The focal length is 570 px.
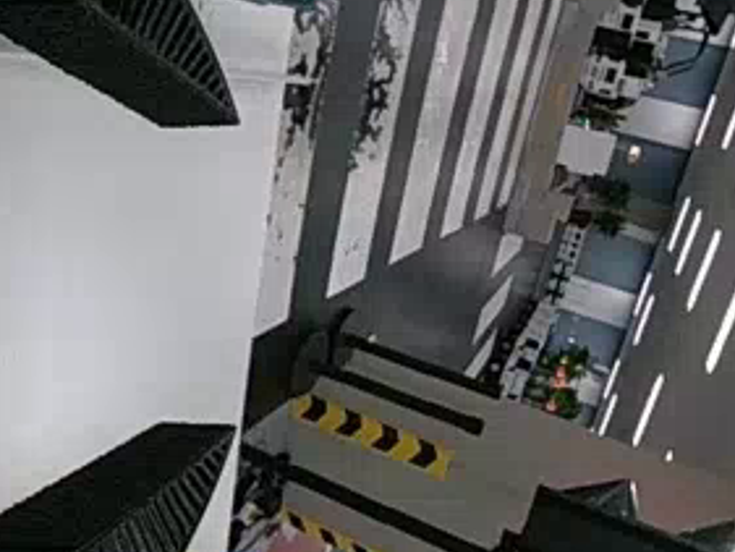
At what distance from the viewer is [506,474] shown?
8.327ft

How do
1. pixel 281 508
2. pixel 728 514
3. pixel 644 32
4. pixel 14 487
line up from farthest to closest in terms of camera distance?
pixel 644 32, pixel 281 508, pixel 728 514, pixel 14 487

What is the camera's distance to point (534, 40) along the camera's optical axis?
4.95 metres

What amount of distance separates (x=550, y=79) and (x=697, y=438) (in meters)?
4.20

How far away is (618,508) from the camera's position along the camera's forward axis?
1.69 m

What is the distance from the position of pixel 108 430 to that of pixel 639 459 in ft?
9.44

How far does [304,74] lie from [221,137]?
60.99 inches

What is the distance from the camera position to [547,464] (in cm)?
264.3

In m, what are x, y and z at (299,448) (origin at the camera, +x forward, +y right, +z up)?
(2.845, -0.323, -0.848)

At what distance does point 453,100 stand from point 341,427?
6.891ft

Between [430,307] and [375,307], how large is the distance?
4.310 feet

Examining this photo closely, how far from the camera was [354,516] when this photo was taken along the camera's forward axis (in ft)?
9.06

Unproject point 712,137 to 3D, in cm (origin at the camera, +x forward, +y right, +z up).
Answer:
(1077.9, 706.0, 285.4)

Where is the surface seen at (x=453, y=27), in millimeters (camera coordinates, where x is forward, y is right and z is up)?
(3120, 485, 1390)

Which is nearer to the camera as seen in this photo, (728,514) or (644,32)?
(728,514)

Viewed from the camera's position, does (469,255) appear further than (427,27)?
Yes

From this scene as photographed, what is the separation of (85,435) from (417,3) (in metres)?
2.54

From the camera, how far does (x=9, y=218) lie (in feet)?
1.34

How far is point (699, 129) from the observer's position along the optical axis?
13057mm

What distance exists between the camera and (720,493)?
2592mm

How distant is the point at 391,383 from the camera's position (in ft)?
10.49

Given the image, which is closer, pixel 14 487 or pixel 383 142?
pixel 14 487

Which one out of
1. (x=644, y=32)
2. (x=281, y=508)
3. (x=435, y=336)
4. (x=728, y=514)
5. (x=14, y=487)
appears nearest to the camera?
(x=14, y=487)
